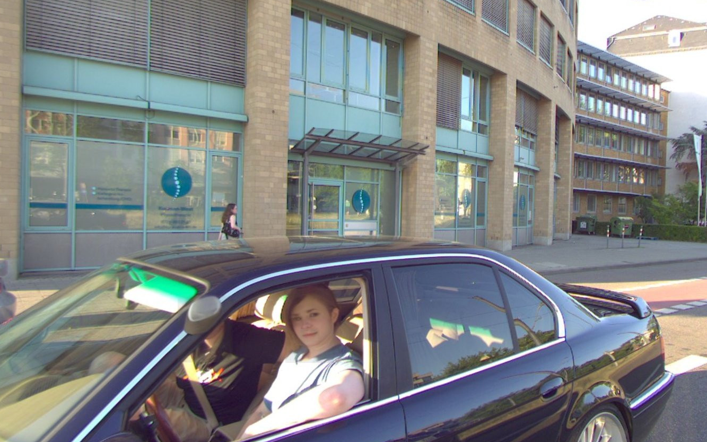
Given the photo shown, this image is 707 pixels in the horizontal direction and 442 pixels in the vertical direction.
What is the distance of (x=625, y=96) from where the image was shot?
50.5 metres

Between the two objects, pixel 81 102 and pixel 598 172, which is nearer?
pixel 81 102

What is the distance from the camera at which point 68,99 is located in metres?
11.6

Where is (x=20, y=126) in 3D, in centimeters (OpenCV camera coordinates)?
(-659, -182, 1114)

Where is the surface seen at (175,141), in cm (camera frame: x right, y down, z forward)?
(-508, -219, 1566)

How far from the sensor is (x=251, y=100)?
523 inches

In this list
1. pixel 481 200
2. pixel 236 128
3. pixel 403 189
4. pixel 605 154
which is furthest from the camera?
pixel 605 154

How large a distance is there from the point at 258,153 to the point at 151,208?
2710mm

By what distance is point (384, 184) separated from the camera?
16.7 meters

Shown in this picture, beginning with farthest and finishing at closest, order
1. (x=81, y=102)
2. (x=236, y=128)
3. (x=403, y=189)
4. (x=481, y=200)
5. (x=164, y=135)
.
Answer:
(x=481, y=200) → (x=403, y=189) → (x=164, y=135) → (x=236, y=128) → (x=81, y=102)

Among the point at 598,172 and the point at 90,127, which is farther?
the point at 598,172

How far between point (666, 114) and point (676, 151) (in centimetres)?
759

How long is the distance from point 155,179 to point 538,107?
18.6 meters

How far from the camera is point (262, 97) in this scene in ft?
43.0

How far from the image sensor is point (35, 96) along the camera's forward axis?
447 inches

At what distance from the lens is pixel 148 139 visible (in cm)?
1527

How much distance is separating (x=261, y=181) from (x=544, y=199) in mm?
16292

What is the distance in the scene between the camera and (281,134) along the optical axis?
1342 centimetres

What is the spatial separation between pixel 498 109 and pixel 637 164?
40.3m

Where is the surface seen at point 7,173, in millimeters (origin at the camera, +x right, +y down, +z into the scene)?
(-6469, -872, 10564)

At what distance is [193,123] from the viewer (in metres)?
13.0

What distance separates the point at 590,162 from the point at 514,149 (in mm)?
33775
